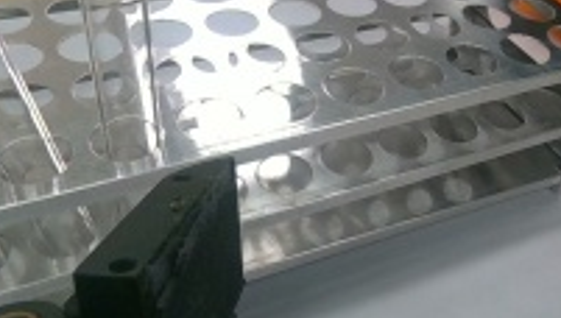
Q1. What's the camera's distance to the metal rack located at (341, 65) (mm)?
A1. 200

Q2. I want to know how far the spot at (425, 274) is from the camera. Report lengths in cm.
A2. 22.9

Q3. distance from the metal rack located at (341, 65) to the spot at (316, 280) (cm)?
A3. 8.1

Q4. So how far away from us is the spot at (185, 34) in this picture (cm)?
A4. 21.2

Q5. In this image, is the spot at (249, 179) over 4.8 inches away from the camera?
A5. Yes

